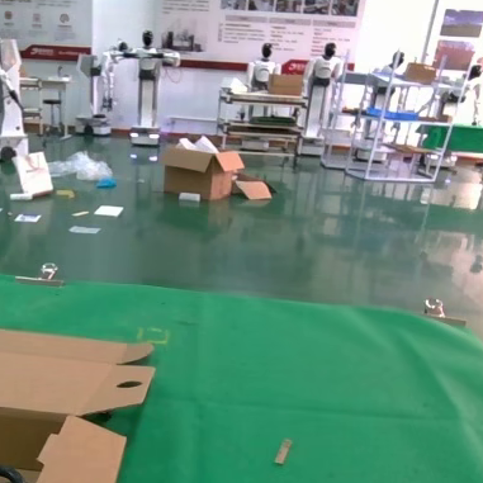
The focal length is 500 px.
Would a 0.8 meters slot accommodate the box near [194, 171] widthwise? Yes
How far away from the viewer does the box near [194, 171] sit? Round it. Around 397 centimeters
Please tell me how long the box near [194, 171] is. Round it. Around 55 centimeters
